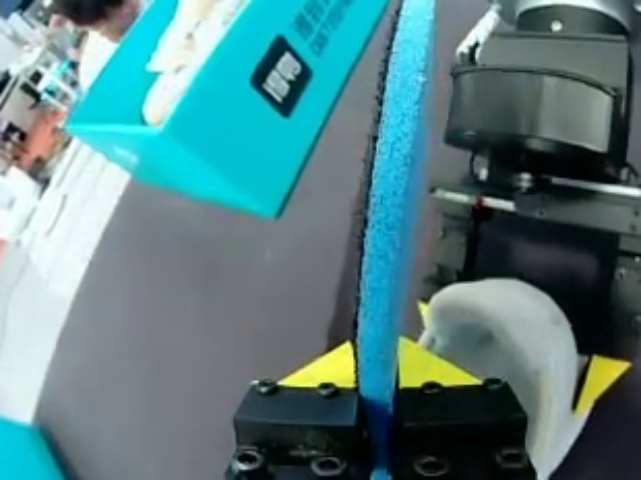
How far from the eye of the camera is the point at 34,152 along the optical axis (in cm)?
406.0

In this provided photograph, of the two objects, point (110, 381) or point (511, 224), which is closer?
point (511, 224)

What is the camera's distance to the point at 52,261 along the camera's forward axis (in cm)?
256.3

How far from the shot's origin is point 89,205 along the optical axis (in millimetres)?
2571

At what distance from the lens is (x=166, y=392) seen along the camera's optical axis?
0.388 meters

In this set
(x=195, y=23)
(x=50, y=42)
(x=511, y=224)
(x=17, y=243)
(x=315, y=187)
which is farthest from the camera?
(x=50, y=42)

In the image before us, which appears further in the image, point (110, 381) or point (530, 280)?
point (110, 381)

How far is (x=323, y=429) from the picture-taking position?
0.081 metres

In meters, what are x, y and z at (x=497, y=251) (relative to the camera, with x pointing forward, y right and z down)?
(0.269, 0.114, 0.010)

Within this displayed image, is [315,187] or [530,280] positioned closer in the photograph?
[530,280]

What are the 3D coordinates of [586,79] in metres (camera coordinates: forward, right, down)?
(0.118, 0.087, -0.051)

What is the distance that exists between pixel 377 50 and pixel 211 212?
0.241 meters

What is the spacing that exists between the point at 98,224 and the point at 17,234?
1.653 meters

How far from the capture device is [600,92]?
0.390ft

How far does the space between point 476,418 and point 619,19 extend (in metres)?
0.184

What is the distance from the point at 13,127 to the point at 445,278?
5748 millimetres

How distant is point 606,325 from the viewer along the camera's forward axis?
167mm

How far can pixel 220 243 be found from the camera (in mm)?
427

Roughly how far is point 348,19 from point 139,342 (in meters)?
0.404

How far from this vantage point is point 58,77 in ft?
12.873

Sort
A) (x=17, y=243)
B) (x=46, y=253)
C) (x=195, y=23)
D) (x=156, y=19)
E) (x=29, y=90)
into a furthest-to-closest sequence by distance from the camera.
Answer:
(x=29, y=90) → (x=17, y=243) → (x=46, y=253) → (x=156, y=19) → (x=195, y=23)

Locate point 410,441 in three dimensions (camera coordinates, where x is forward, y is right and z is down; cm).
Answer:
(8.0, 1.6, 4.1)

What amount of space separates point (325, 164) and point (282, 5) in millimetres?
148
